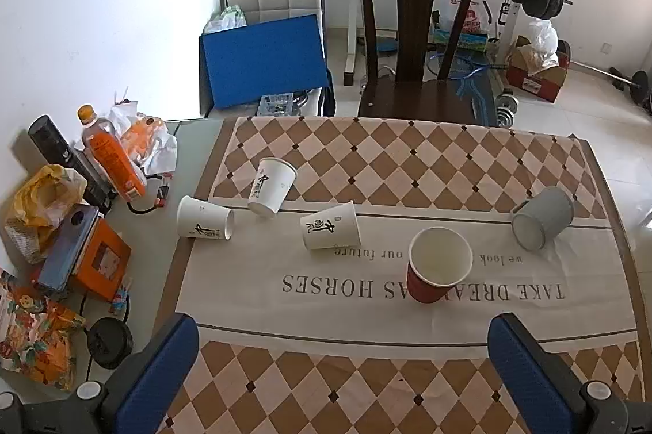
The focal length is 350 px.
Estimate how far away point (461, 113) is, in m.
1.30
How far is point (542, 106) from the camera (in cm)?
195.4
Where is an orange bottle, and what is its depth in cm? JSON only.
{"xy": [107, 156], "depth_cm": 53.9}
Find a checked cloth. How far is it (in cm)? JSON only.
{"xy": [338, 397], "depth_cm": 45.3}
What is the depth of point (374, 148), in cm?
72.0
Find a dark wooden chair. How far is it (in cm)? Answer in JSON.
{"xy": [416, 41], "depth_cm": 125.4}
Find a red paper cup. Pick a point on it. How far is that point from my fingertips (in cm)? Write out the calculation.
Where the fingertips would meet: pixel (340, 304), depth ≈ 13.1 cm
Red paper cup: pixel (438, 263), depth ≈ 50.0 cm
Ahead = object depth − fingertip depth = 50.0 − 13.1 = 36.9 cm
Right of the fingertips ≈ 14.3 cm
Down from the fingertips ≈ 4.0 cm
Distance = √(ahead² + right² + down²) = √(36.9² + 14.3² + 4.0²) = 39.8 cm
